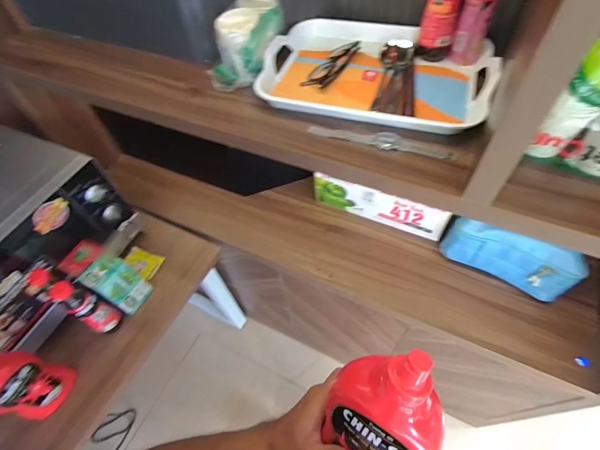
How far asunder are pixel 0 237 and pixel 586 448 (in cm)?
202.7

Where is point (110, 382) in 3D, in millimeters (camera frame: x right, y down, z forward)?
(-427, 355, 743)

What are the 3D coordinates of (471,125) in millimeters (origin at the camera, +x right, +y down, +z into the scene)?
(240, -139, 460)

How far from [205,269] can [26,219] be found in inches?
15.10

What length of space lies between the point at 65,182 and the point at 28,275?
19.8 cm

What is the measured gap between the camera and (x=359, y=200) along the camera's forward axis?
2.851 feet

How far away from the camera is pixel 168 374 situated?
4.613ft

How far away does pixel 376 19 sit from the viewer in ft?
2.06

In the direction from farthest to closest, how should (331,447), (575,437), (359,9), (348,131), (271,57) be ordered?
(575,437), (359,9), (271,57), (348,131), (331,447)

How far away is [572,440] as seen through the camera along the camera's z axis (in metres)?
1.32

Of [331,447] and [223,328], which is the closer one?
[331,447]

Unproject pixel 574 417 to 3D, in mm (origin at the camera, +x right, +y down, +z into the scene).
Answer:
(1154, 809, 1385)

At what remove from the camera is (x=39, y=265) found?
26.17 inches

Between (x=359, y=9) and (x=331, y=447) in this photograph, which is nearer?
(x=331, y=447)

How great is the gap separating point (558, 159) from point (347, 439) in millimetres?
441

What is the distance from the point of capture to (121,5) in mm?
738

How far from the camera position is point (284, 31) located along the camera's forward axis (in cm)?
61.7

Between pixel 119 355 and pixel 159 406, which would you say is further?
pixel 159 406

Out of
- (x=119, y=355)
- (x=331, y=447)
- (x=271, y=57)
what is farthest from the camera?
(x=119, y=355)

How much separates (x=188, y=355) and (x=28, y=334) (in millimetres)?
781

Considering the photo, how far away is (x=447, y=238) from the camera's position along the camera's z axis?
78.8cm

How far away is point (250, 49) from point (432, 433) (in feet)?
1.82

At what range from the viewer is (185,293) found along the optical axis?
831mm
